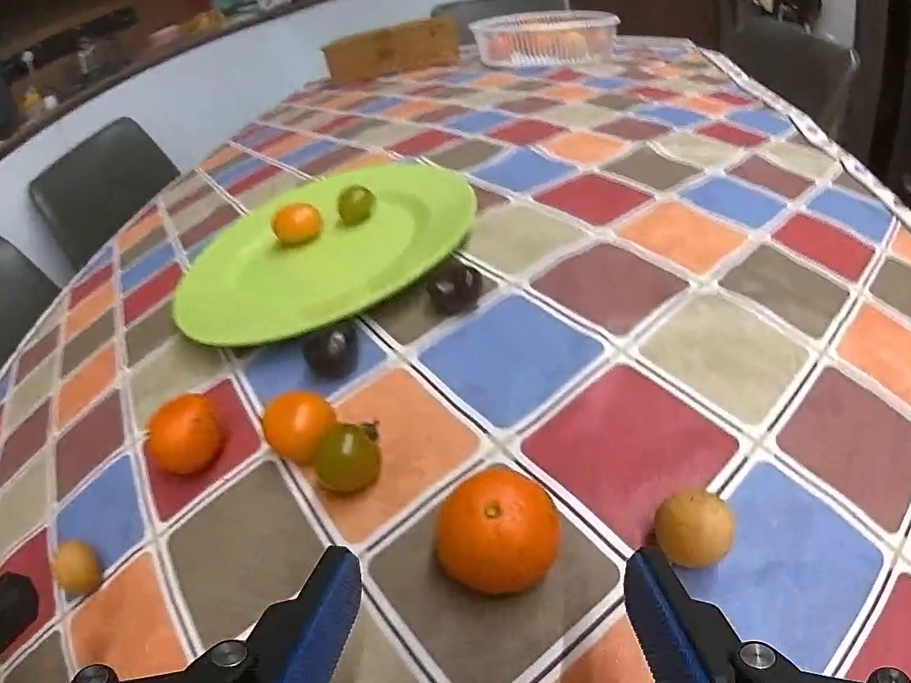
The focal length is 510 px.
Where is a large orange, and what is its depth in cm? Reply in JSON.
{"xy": [496, 534], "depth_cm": 14.3}
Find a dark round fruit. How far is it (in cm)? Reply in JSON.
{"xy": [327, 350], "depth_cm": 22.7}
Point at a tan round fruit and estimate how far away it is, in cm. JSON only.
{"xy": [692, 524], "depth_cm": 14.6}
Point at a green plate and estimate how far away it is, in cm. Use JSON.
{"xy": [249, 290], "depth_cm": 30.4}
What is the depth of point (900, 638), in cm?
12.1
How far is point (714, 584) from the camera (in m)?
0.151
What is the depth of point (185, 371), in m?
0.267
